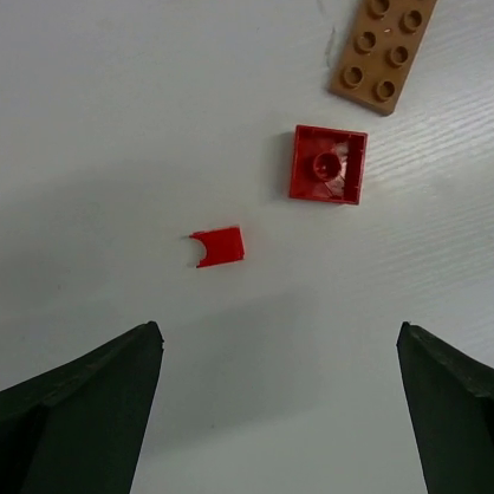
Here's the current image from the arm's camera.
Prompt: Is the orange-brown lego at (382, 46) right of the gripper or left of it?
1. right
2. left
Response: 1

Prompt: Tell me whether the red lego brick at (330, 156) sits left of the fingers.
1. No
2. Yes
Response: 1

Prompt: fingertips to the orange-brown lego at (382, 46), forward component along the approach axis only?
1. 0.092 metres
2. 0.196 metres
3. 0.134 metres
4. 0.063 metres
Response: 3

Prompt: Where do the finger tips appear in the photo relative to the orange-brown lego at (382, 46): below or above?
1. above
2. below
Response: 2

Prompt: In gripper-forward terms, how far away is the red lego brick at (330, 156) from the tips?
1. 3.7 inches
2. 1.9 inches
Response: 1

